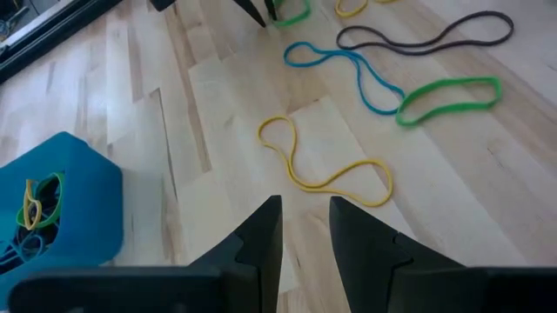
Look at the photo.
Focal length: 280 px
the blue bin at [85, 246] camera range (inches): 9.4
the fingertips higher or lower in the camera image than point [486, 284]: higher
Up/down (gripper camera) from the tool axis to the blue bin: down
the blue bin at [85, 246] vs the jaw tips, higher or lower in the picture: lower
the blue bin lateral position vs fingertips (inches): 7.0 left
